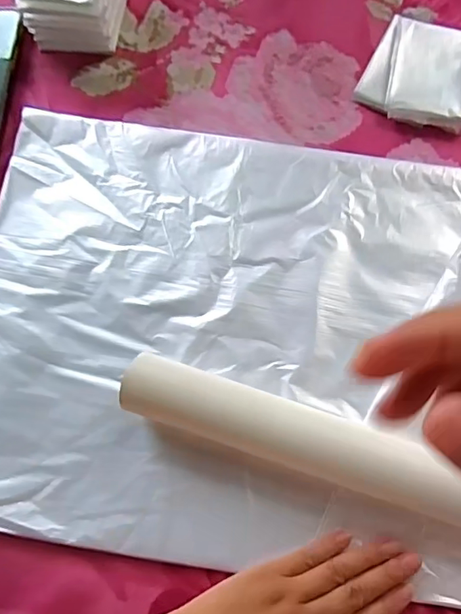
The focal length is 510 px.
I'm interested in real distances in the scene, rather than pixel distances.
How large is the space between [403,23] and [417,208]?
0.518 feet

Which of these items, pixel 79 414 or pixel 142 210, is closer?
pixel 79 414

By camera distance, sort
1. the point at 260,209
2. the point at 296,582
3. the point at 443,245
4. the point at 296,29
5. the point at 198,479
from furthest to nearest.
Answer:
1. the point at 296,29
2. the point at 260,209
3. the point at 443,245
4. the point at 198,479
5. the point at 296,582

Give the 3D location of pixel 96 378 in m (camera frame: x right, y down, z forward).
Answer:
(-0.089, 0.053, 0.369)

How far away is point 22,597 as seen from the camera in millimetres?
326

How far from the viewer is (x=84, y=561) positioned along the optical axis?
32.7 centimetres

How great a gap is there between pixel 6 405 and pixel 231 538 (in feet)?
0.581

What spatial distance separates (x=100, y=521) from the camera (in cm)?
33.1

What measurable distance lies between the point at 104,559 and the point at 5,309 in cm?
18.7

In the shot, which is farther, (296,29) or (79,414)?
(296,29)

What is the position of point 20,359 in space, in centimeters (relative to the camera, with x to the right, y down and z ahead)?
(-14.0, 4.0, 37.8)

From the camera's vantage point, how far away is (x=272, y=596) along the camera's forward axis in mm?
269

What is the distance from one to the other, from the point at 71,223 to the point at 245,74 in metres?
0.179

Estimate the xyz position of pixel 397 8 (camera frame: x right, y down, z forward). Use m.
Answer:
(0.141, -0.239, 0.441)

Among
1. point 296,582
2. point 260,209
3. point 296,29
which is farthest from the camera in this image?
point 296,29

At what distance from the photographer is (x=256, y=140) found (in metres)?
0.413

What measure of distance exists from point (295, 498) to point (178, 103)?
0.316 m

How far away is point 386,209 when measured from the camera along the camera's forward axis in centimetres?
37.3

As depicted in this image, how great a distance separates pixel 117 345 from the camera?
377 millimetres

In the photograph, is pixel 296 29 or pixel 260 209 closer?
pixel 260 209

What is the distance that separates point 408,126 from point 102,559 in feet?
1.248

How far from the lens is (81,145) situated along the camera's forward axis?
0.435 meters

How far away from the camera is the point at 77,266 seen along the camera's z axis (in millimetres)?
399
